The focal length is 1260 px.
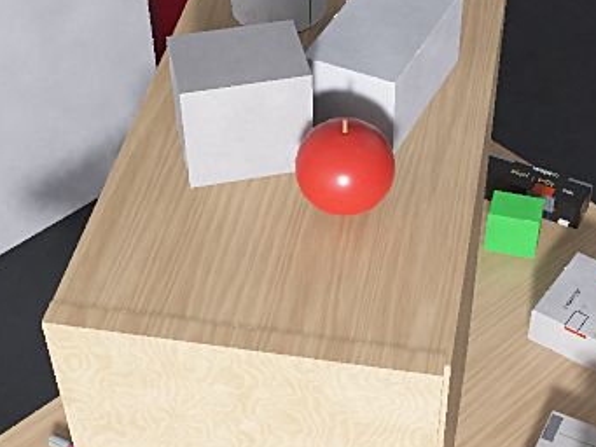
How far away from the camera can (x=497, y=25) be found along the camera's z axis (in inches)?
38.11

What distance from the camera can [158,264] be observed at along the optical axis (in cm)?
79.4

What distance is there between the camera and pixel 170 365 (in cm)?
76.6

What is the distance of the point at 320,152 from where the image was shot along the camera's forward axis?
784mm

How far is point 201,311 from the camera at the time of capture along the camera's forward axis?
0.764m

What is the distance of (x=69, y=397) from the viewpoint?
810mm

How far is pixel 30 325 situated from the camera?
2297mm

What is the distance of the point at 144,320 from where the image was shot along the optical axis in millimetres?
760
